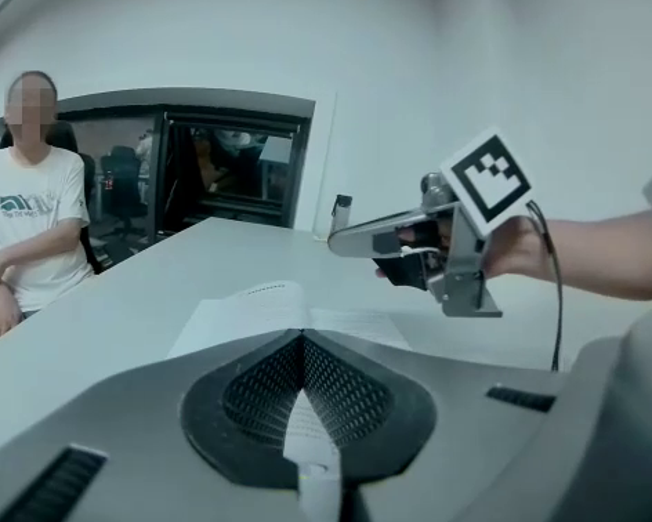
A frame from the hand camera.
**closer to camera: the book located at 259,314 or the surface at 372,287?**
the book located at 259,314

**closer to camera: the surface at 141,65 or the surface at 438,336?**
the surface at 438,336

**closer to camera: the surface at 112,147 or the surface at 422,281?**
the surface at 422,281

